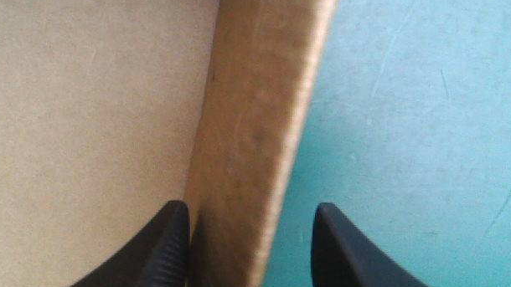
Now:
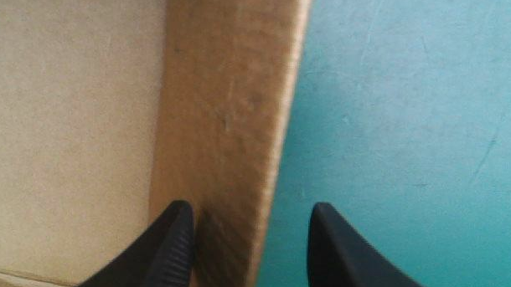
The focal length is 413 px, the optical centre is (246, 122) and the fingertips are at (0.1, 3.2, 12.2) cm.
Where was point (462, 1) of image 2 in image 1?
[488, 33]
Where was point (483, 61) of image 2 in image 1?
[508, 100]
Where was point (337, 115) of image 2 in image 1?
[343, 150]
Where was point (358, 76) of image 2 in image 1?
[368, 109]
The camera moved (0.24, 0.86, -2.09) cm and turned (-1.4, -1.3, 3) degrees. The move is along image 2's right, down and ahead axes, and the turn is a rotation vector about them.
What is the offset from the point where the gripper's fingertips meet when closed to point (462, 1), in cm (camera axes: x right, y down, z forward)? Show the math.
Match in image 1: (488, 33)
Lens distortion: small
Without the rotation = (488, 33) rotated by (1.4, 1.3, -3) degrees = (497, 8)
Disparity in x = 497 − 462 = 35 px
Pixels from centre = 497 − 246 = 251 px
Depth = (focal length × move right − pixels from centre × move ahead) ÷ disparity = (413 × 0.24 − 251 × (-2.09)) ÷ 35 = (99.12 − (-524.59)) ÷ 35 = 623.71 ÷ 35 = 17.8 cm
Right of the camera = (x − centre x) × depth ÷ focal length = (462 − 246) × 17.8 ÷ 413 = 9.3 cm
Down from the camera = (y − centre y) × depth ÷ focal length = (1 − 122) × 17.8 ÷ 413 = -5.2 cm
From the fingertips = (right, down, depth) − fingertips = (9.3, -5.2, 17.8) − (0.1, 3.2, 12.2) = (9.2, -8.4, 5.6) cm
Between the fingers? no
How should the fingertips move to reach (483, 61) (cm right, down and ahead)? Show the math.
Match in image 1: (508, 100)
Lens distortion: small
Without the rotation = (508, 100) rotated by (1.4, 1.3, -3) degrees = (520, 75)
Disparity in x = 520 − 483 = 37 px
Pixels from centre = 520 − 246 = 274 px
Depth = (focal length × move right − pixels from centre × move ahead) ÷ disparity = (413 × 0.24 − 274 × (-2.09)) ÷ 37 = (99.12 − (-572.66)) ÷ 37 = 671.78 ÷ 37 = 18.2 cm
Right of the camera = (x − centre x) × depth ÷ focal length = (483 − 246) × 18.2 ÷ 413 = 10.4 cm
Down from the camera = (y − centre y) × depth ÷ focal length = (61 − 122) × 18.2 ÷ 413 = -2.7 cm
From the fingertips = (right, down, depth) − fingertips = (10.4, -2.7, 18.2) − (0.1, 3.2, 12.2) = (10.3, -5.9, 6.0) cm
Between the fingers? no
